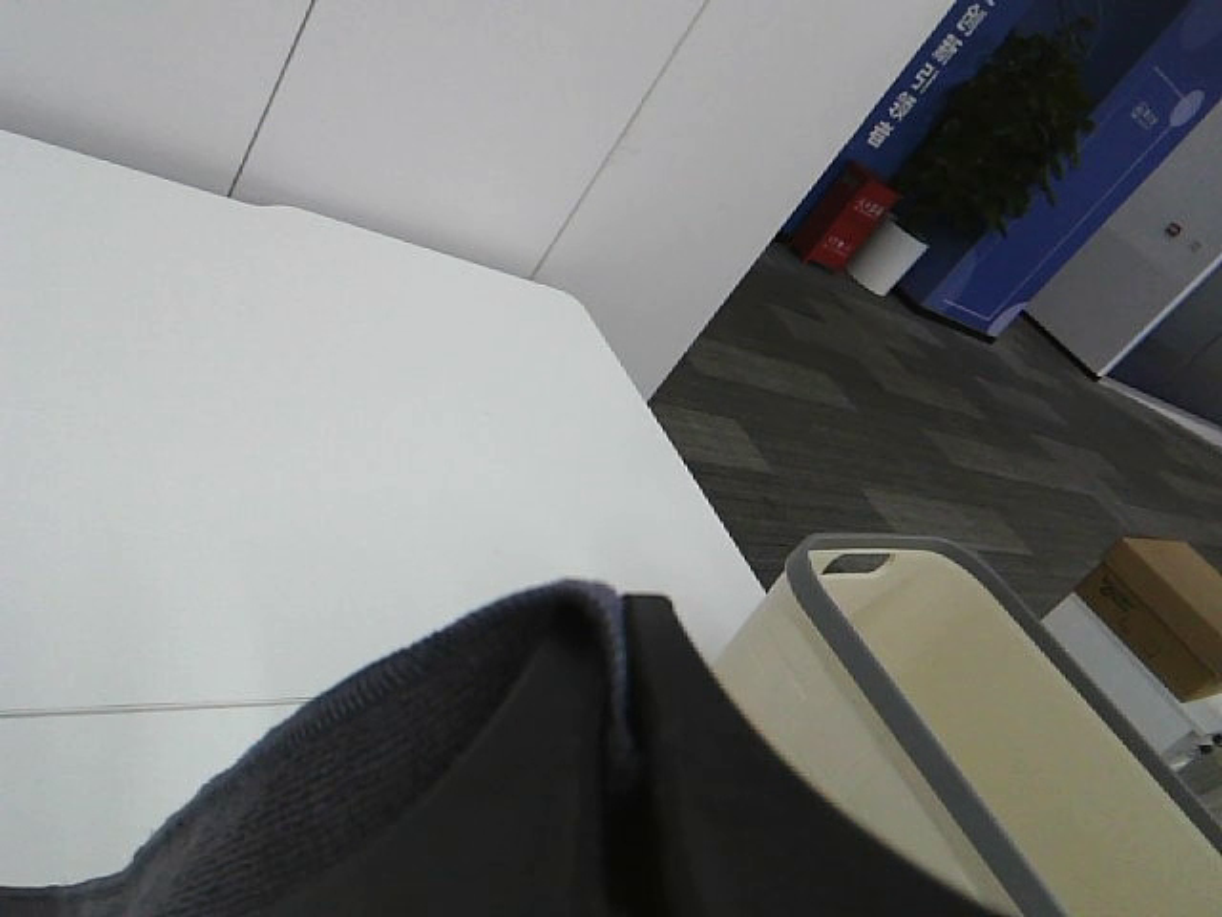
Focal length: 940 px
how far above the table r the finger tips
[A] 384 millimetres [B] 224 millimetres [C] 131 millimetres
[A]
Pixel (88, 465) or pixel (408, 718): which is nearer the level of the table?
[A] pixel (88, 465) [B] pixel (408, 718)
[A]
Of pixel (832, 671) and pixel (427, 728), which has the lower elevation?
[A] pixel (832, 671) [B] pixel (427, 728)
[A]
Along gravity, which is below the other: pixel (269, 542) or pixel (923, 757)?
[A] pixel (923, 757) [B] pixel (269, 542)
[B]
